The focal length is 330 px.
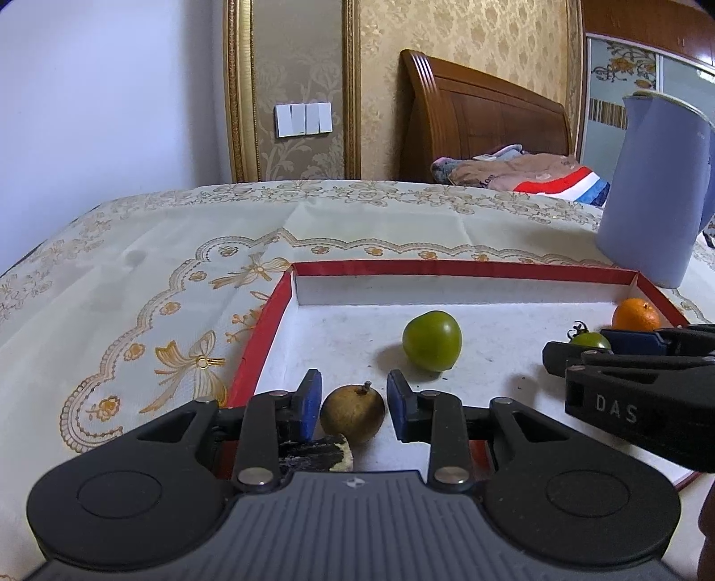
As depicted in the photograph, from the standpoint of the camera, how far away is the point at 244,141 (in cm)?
72.8

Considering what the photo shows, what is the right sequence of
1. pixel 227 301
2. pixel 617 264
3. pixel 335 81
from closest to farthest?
pixel 227 301 < pixel 617 264 < pixel 335 81

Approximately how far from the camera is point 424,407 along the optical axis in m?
0.102

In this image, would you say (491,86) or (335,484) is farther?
(491,86)

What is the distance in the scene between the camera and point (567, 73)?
1.778m

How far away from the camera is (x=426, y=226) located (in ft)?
1.245

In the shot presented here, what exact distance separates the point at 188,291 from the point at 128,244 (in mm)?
179

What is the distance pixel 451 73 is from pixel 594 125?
258.4 centimetres

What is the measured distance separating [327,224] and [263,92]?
0.579m

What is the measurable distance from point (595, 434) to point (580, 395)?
0.221 feet

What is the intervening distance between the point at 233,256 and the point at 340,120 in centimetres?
74.9

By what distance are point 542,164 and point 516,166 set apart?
263 millimetres

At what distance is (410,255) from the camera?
1.044 feet

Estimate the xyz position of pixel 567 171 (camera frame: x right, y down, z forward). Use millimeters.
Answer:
(1010, -598, 1270)

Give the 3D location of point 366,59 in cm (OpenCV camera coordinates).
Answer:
(4.0, -76.5, 87.7)

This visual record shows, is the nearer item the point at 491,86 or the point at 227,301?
the point at 227,301

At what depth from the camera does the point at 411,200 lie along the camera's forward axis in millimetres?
461

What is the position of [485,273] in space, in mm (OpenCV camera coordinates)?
(97, -18, 234)

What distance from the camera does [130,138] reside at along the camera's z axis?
2.009 ft

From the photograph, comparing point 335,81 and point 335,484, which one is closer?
point 335,484

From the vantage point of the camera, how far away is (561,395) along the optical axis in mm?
167

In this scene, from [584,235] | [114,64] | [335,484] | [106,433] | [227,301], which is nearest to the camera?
[335,484]

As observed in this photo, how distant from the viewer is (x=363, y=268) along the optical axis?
0.755 feet
